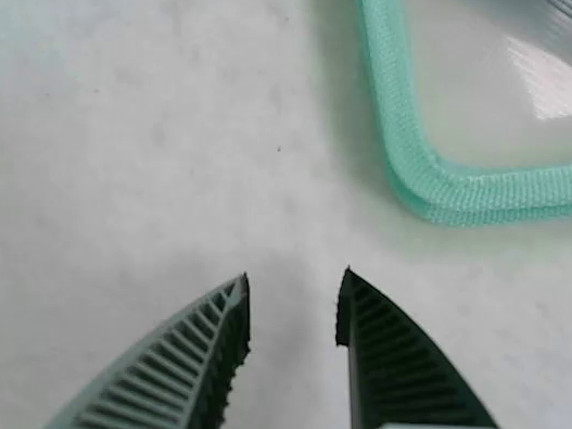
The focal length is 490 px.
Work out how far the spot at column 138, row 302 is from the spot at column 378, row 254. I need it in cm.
9.1 centimetres.

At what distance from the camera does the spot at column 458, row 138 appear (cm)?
18.9 centimetres.

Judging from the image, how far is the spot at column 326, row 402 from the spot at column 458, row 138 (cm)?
11.0 centimetres.

